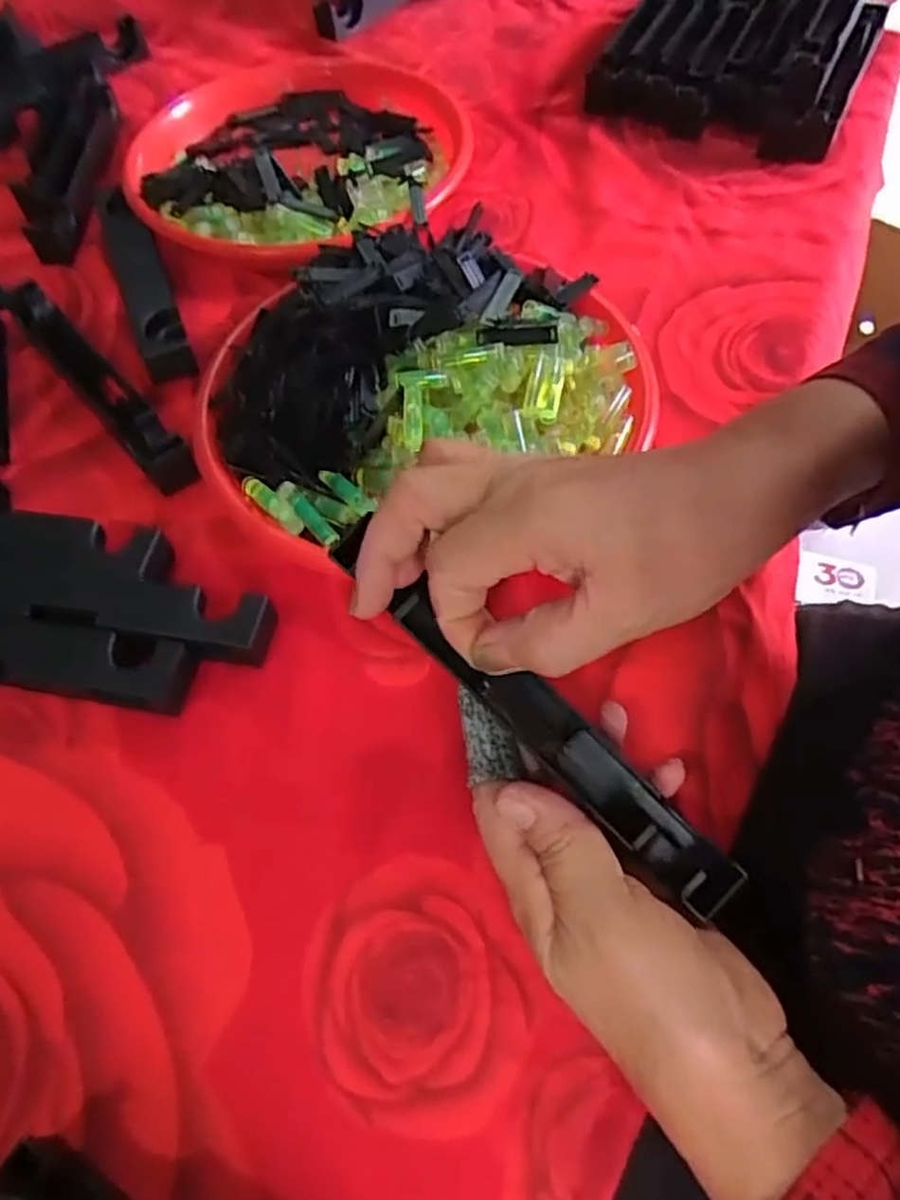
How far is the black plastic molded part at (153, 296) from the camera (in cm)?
50.7
